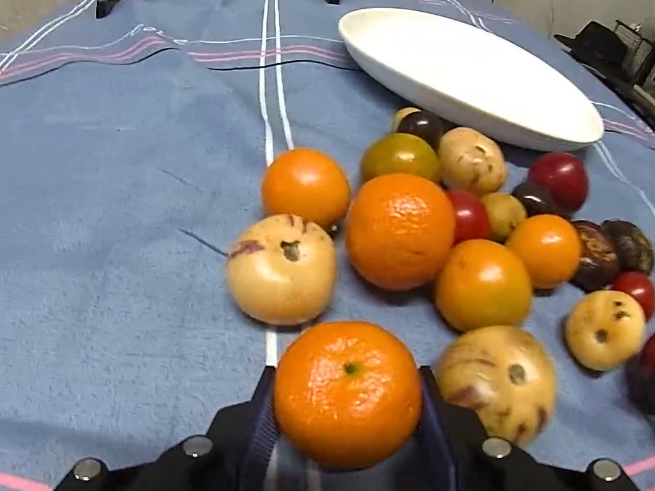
width across the orange (inches): 1.6
depth to the blue striped cloth (inches): 6.1
viewer distance to the orange (inches): 3.8
